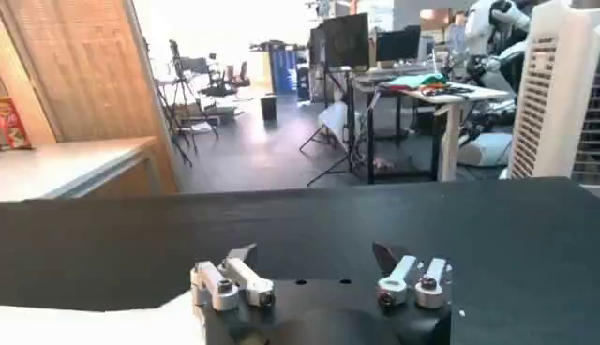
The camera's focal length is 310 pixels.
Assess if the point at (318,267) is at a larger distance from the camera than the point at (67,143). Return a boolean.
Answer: false
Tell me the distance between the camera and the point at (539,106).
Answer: around 1.10 m
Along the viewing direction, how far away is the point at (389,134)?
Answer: around 3.67 m
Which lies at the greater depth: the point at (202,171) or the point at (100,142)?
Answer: the point at (202,171)
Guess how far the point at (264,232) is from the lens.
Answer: around 0.51 m
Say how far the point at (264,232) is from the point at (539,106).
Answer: around 1.16 m
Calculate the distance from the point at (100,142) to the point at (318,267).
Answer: around 1.21 m
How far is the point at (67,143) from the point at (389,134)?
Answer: around 3.17 m
